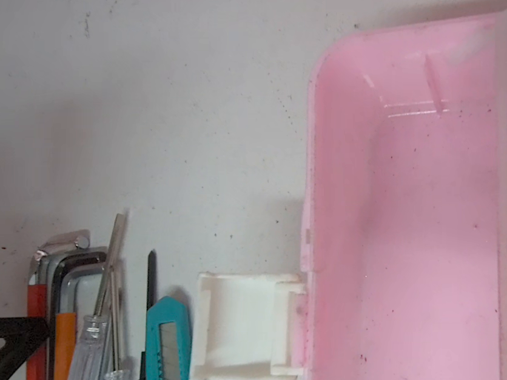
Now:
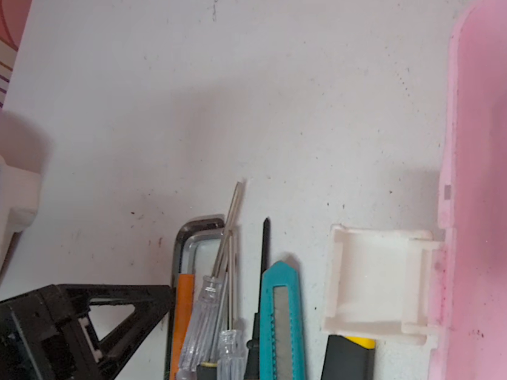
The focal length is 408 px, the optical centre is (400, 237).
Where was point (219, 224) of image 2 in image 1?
[101, 258]
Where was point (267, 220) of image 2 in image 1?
[152, 253]
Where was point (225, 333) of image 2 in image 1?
[111, 375]
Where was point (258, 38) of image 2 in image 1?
[134, 57]
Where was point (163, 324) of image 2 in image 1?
[40, 365]
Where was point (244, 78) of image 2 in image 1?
[121, 100]
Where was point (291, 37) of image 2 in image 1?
[170, 58]
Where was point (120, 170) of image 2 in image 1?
out of view
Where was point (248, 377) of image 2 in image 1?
out of view
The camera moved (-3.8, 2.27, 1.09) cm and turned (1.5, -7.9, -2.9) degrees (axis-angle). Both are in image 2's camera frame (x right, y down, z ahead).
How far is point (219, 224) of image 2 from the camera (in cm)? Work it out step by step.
Same point in image 1: (101, 258)
Lens distortion: small
Without the rotation = (101, 258) rotated by (-1.5, 7.9, 2.9) degrees = (179, 254)
Disparity in x = 179 − 219 = -40 px
Pixels from centre = 179 − 400 = -221 px
Depth = (focal length × move right − pixels from centre × move ahead) / disparity = (408 × (-3.8) − (-221) × 1.09) / (-40) = (-1550.4 − (-240.89)) / (-40) = -1309.51 / (-40) = 32.7 cm
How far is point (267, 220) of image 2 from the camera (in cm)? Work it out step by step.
Same point in image 1: (152, 253)
Lens distortion: small
Without the rotation = (152, 253) rotated by (-1.5, 7.9, 2.9) degrees = (223, 252)
Disparity in x = 223 − 267 = -44 px
Pixels from centre = 223 − 400 = -177 px
Depth = (focal length × move right − pixels from centre × move ahead) / disparity = (408 × (-3.8) − (-177) × 1.09) / (-44) = (-1550.4 − (-192.93)) / (-44) = -1357.47 / (-44) = 30.9 cm
